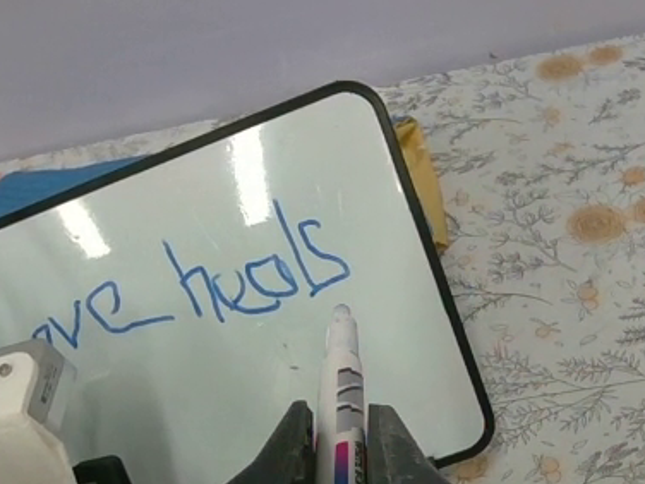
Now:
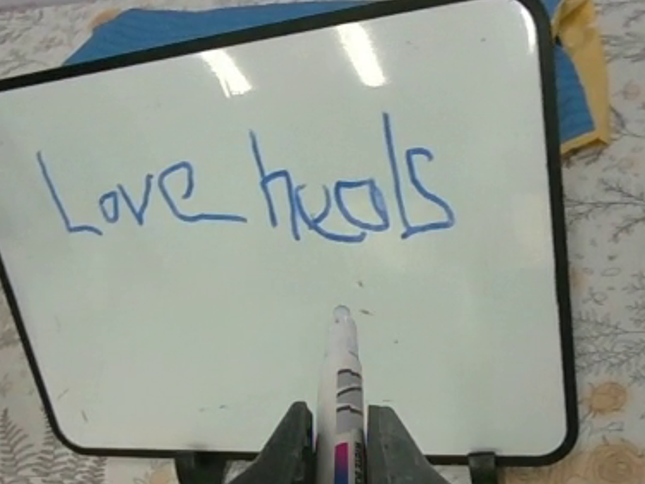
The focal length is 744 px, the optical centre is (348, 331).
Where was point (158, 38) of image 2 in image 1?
[47, 191]
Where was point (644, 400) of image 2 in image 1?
[502, 463]
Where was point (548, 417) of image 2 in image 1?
out of view
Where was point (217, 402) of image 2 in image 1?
out of view
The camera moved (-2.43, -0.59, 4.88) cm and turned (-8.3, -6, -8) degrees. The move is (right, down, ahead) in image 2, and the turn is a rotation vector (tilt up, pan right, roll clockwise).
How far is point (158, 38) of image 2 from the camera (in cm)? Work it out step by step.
Same point in image 1: (47, 191)
Lens distortion: small
Corrected for the turn = (47, 191) rotated by (8.3, 6, 8) degrees = (153, 47)
Disparity in y = 47 - 38 = 9 px, too small to triangulate
Depth ~ 68.5 cm
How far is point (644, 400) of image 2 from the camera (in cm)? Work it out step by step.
Same point in image 1: (502, 463)
Lens distortion: small
Corrected for the turn = (502, 463) rotated by (8.3, 6, 8) degrees = (569, 382)
Disparity in x = 569 - 644 = -75 px
Pixels from centre = 569 - 348 = 221 px
Depth = (focal length * move right - pixels from centre * move ahead) / disparity = (744 * (-2.43) - 221 * 4.88) / (-75) = (-1807.92 - 1078.48) / (-75) = -2886.4 / (-75) = 38.5 cm
